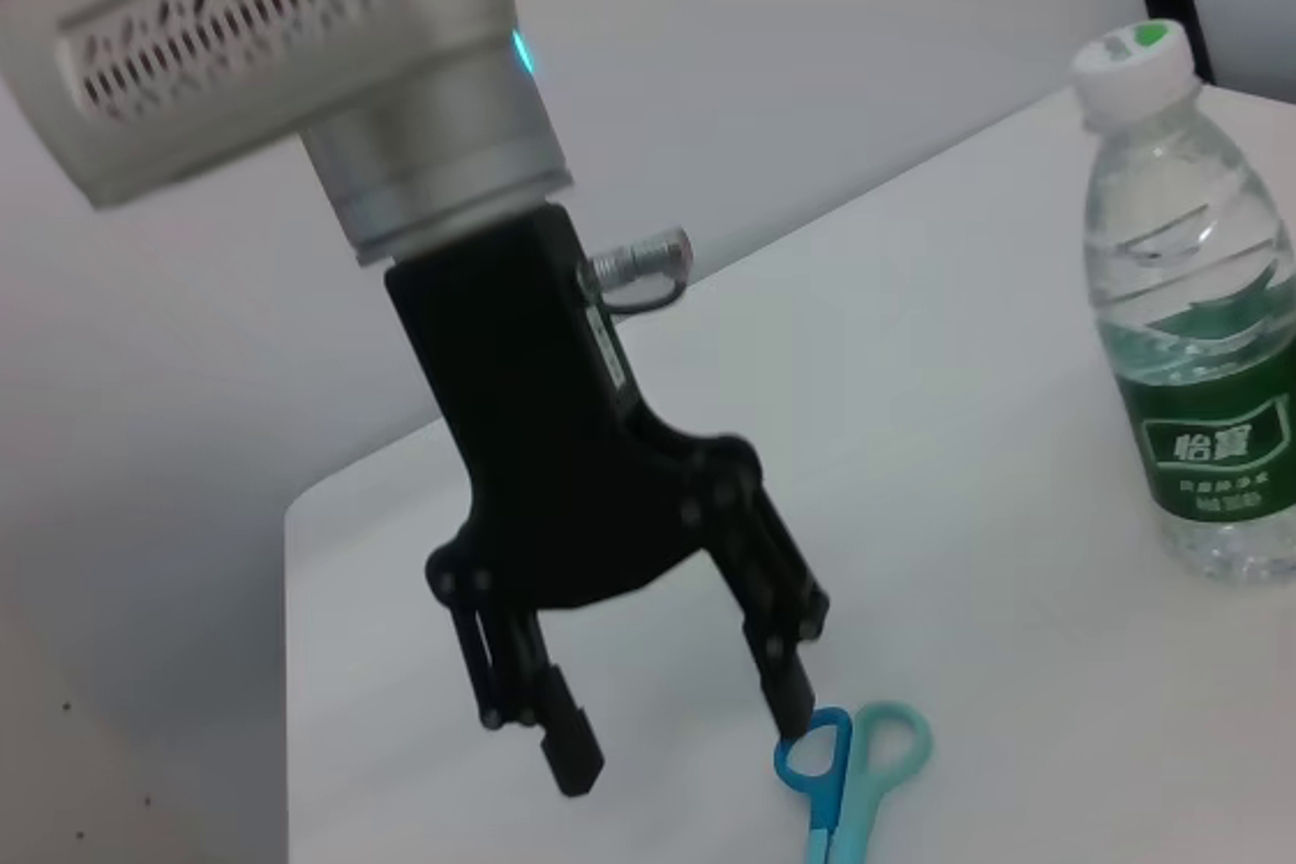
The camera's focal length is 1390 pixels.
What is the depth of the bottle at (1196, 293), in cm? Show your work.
Actual size ≈ 17.9 cm
Edge pixels: (1124, 28), (1274, 578)
Size in pixels = √((1274 − 1124)² + (578 − 28)²) = 570 px
Depth = focal length × actual size ÷ size in pixels = 1390 × 17.9 ÷ 570 = 43.7 cm
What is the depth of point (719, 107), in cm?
84.5
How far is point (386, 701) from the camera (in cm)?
61.2
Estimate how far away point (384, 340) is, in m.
0.848
